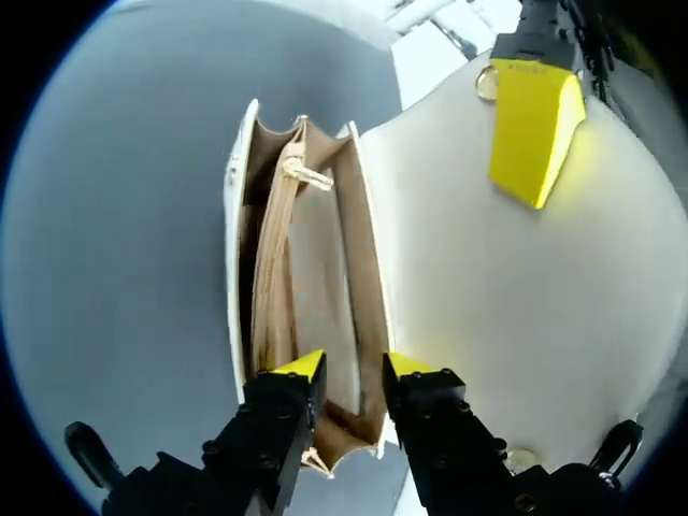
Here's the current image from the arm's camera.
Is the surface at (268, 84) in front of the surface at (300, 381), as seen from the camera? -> No.
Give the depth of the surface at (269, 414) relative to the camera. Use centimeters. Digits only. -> 6.3
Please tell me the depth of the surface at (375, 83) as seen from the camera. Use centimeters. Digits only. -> 32.3
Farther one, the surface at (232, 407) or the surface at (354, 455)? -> surface at (354, 455)
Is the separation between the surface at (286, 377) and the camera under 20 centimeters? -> Yes.
